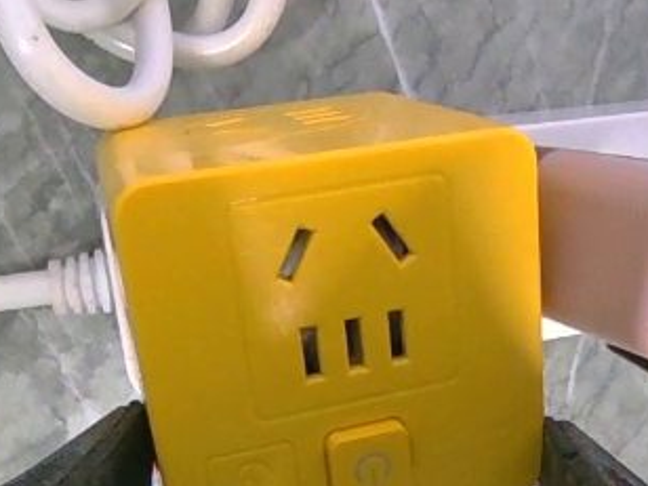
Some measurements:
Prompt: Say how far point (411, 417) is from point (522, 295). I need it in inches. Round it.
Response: 1 inch

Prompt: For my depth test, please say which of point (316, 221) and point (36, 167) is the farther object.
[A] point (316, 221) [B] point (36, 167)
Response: [B]

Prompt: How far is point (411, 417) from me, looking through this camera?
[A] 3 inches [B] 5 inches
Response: [B]

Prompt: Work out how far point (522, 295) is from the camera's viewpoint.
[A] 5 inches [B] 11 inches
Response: [A]

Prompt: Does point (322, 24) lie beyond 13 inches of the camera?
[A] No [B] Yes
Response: [A]

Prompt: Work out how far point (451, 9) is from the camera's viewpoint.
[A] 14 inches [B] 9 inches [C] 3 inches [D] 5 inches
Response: [B]

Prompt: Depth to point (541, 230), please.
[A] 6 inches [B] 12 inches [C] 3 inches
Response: [A]

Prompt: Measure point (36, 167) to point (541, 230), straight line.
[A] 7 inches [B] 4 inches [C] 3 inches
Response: [B]

